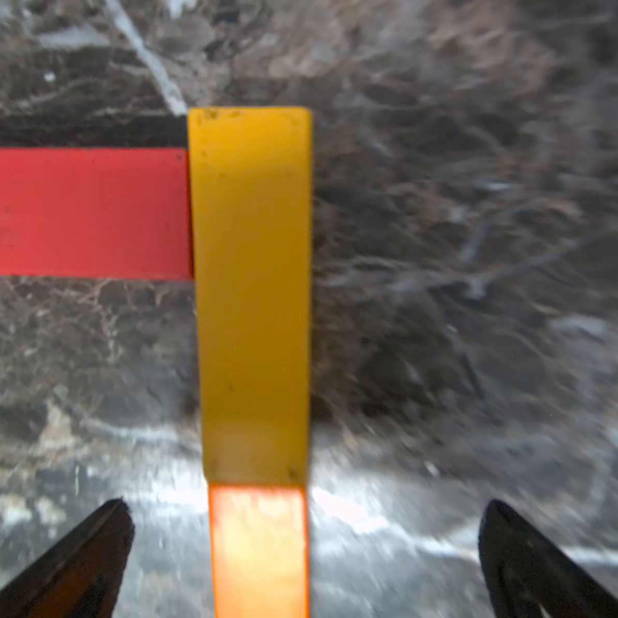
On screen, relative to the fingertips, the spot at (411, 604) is lower.
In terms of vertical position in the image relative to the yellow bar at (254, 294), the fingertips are further down.
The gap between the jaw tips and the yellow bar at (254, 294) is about 58 millimetres.
